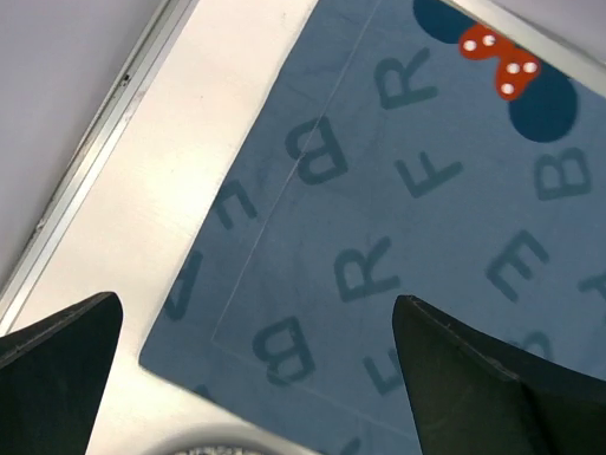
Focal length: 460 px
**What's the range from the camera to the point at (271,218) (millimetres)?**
404

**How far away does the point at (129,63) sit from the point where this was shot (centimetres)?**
39.9

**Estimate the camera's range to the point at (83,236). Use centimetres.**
38.3

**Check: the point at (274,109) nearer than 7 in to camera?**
no

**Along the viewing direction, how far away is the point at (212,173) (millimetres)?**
400

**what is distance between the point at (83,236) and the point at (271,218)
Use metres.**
0.162

